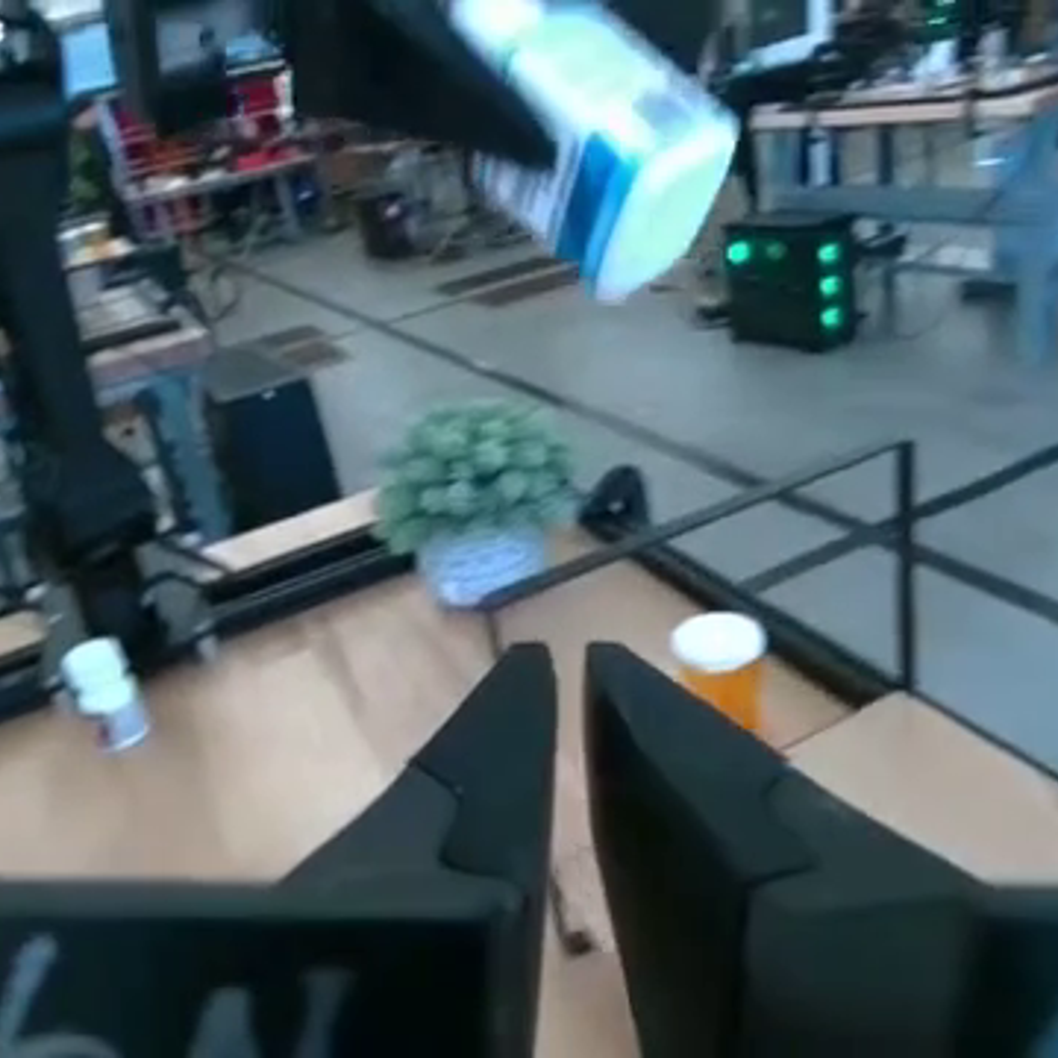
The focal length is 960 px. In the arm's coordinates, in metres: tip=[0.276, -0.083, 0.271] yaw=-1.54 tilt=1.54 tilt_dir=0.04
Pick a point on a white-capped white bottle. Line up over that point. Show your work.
White-capped white bottle: pixel (645, 133)
Going straight down, the gripper lands: below the image
Offset right in the image ≈ 0.043 m
Offset up in the image ≈ 0.162 m
Image right, in the arm's axes = (cos(yaw), sin(yaw)) = (cos(-1.54), sin(-1.54)) = (0.031, -1.000)
Image up, in the arm's axes = (-sin(yaw), cos(yaw)) = (1.000, 0.031)
Move = offset right · image right + offset up · image up = 0.043 · (0.031, -1.000) + 0.162 · (1.000, 0.031) = (0.163, -0.038) m
Target = tip + move = (0.276, -0.083) + (0.163, -0.038) = (0.439, -0.121) m
Distance to move = √(0.163² + (-0.038)²) = 0.167 m
Lined up to begin with (within 0.02 m)? 0.167 ≥ 0.02, so no
